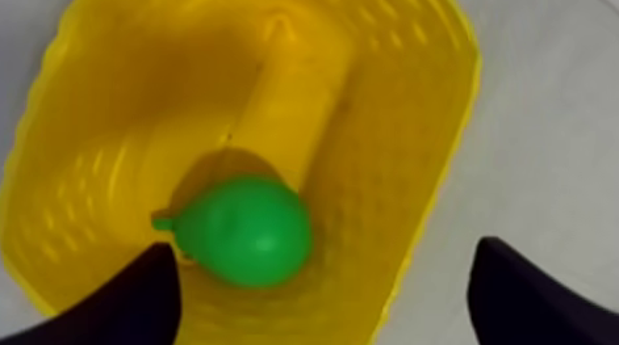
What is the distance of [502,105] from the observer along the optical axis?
0.343 meters

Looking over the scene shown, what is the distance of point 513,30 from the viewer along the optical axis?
337 mm

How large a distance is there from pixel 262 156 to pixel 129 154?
8.2 cm

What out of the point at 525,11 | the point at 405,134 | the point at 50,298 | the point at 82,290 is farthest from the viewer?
the point at 525,11

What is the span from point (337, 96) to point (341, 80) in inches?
0.40

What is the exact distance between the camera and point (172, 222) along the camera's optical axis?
0.284 meters

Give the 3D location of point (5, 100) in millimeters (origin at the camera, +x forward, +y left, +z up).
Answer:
(297, 205, 48)

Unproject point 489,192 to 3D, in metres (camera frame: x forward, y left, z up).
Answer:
(0.348, -0.128, -0.014)

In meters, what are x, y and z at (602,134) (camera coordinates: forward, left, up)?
(0.354, -0.232, 0.030)

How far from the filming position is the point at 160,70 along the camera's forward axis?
29.6cm

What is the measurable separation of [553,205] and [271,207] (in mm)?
227

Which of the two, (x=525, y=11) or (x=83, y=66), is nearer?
(x=83, y=66)

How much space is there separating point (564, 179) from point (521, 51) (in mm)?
103

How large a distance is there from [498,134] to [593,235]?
0.123 meters

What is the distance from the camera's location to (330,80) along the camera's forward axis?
315 millimetres

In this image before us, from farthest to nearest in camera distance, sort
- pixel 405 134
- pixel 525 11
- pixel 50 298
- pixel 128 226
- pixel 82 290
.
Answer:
pixel 525 11 → pixel 128 226 → pixel 405 134 → pixel 82 290 → pixel 50 298

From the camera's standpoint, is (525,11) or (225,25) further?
(525,11)

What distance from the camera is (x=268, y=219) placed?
0.256 m

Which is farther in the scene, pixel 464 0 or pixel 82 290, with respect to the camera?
pixel 464 0

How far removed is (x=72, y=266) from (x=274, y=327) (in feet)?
0.362

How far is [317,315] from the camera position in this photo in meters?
0.258

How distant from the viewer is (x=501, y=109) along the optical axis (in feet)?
1.125

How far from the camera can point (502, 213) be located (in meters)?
0.351
